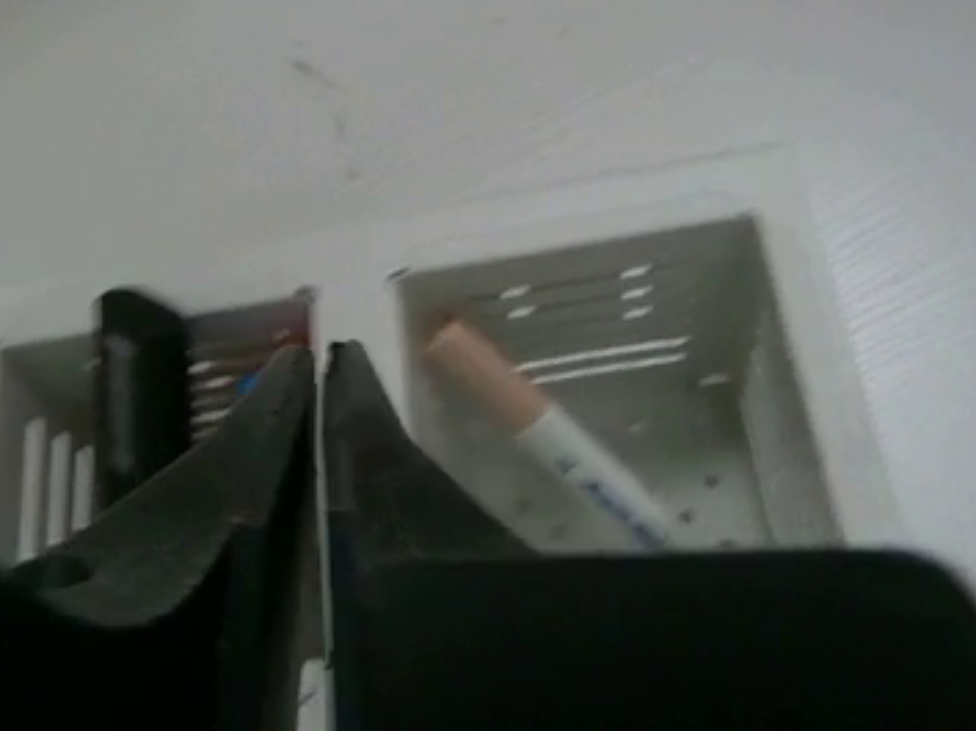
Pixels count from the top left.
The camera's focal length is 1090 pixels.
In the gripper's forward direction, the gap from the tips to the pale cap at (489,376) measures 4.6 cm.
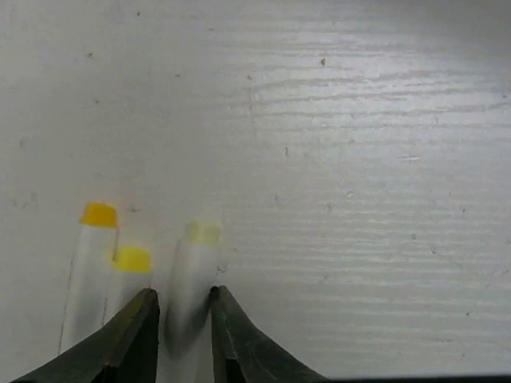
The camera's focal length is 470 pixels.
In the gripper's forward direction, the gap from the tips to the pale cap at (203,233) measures 1.6 cm.
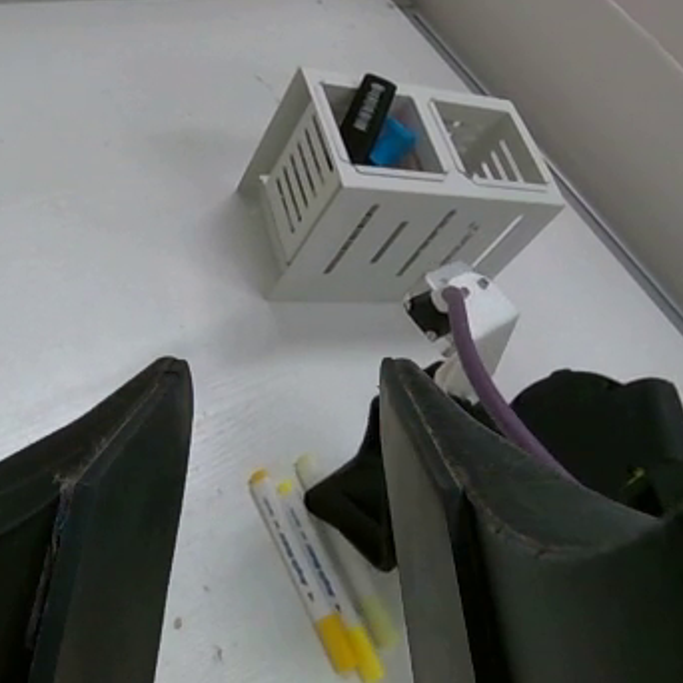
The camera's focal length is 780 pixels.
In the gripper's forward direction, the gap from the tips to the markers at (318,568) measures 7.9 cm.
